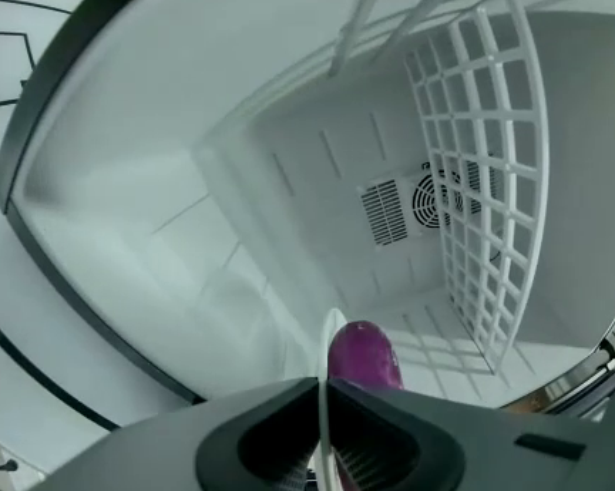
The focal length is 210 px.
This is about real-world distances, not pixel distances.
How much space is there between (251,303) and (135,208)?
14.0 cm

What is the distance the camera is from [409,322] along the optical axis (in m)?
0.303

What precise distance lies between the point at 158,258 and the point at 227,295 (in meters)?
0.072

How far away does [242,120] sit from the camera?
8.05 inches

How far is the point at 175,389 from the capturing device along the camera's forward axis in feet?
0.453

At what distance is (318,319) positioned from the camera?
34.5cm

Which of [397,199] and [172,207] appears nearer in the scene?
[172,207]

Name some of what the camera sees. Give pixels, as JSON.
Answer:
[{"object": "eggplant", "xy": [365, 350]}]

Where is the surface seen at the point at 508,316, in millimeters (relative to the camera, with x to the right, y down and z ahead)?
(188, 61, 146)

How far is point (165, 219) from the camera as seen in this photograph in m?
0.153

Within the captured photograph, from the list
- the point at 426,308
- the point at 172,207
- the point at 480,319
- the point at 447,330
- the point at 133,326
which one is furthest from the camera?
the point at 426,308

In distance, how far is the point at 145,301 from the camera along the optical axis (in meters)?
0.114

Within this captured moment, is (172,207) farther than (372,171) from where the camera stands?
No

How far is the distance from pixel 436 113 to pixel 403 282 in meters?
0.237

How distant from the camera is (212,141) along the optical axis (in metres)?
0.206

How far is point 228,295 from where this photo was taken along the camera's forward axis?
19.1 cm

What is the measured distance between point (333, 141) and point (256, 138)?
84mm

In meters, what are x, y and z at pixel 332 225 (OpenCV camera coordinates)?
(0.032, -0.026, 0.276)
